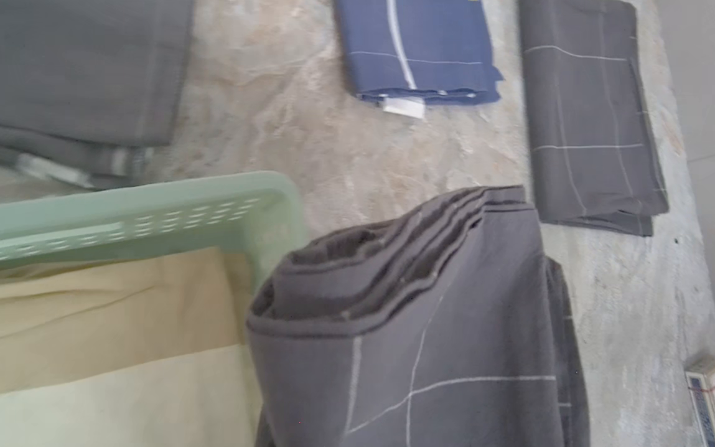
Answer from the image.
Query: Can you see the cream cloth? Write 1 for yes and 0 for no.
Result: 1
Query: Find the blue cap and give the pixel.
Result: I don't see the blue cap anywhere in the frame.
